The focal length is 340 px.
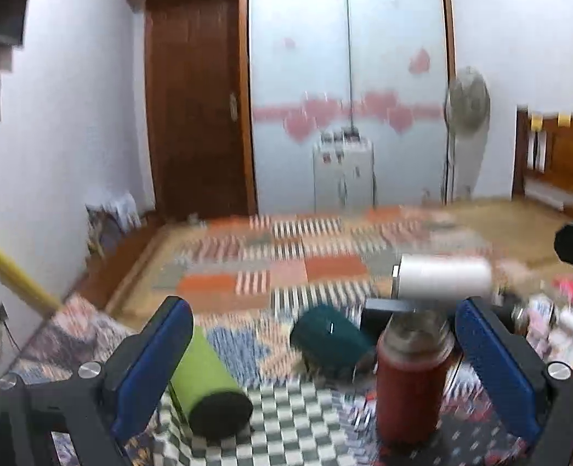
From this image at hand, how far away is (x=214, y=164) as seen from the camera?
9.294ft

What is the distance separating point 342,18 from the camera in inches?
77.35

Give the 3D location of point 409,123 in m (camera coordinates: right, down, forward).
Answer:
(0.886, -0.791, 2.235)

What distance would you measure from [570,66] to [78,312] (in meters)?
2.078

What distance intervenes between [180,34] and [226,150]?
44.36 inches

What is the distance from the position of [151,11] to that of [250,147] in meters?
1.671

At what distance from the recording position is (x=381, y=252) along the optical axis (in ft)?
3.669

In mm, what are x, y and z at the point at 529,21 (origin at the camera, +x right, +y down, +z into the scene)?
(1283, -1125, 1188)

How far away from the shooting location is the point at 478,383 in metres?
0.305

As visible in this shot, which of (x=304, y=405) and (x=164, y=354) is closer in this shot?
(x=164, y=354)

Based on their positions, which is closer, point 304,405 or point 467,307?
point 467,307

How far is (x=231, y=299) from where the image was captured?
2.982ft

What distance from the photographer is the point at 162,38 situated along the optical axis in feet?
7.985

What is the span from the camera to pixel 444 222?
1.339 metres

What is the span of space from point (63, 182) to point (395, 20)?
2.385m

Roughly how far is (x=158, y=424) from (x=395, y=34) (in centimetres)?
250.7

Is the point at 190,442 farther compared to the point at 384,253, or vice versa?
the point at 384,253

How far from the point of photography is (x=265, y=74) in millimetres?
2097

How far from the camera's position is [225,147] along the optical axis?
2787 millimetres

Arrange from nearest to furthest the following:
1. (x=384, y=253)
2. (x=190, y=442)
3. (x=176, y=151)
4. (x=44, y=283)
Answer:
(x=190, y=442) < (x=384, y=253) < (x=44, y=283) < (x=176, y=151)

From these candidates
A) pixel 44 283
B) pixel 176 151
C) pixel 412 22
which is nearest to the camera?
pixel 44 283

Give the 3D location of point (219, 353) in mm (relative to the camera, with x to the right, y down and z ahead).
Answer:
(-92, 160, 426)

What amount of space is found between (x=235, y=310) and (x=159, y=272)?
1.242 ft
